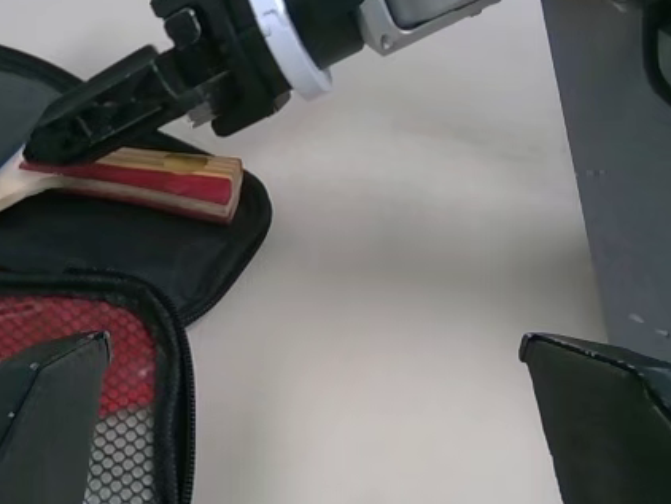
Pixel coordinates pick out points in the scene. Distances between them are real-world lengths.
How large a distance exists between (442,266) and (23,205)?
18.6cm

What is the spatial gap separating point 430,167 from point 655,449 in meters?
0.268

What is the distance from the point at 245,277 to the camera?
267 mm

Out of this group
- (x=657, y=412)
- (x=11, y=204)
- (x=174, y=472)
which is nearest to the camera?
(x=657, y=412)

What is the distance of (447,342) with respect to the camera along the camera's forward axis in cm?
25.5

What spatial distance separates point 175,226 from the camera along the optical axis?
0.875 feet

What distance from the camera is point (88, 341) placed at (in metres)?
0.095

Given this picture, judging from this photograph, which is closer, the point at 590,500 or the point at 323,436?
the point at 590,500

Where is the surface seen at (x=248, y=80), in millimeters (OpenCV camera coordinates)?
(-32, -62, 229)

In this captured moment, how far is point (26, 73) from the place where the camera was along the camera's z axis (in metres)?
0.313

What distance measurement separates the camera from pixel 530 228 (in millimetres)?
312

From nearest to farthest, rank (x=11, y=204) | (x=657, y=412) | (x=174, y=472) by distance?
(x=657, y=412)
(x=174, y=472)
(x=11, y=204)

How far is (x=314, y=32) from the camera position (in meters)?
0.224

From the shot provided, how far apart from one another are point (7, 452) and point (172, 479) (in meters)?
0.127

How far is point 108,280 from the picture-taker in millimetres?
203

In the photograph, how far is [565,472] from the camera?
0.308 feet

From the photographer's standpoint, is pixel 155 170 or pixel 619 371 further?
pixel 155 170

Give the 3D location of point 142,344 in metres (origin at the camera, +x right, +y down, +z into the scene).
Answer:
(-0.063, 0.030, 0.198)

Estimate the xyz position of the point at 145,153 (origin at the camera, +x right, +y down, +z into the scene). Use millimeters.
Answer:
(-83, -43, 268)

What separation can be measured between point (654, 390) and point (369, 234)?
221mm

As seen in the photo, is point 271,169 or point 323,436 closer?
point 323,436

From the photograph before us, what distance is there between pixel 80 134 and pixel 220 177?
2.33 inches

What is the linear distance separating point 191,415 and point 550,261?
0.609ft
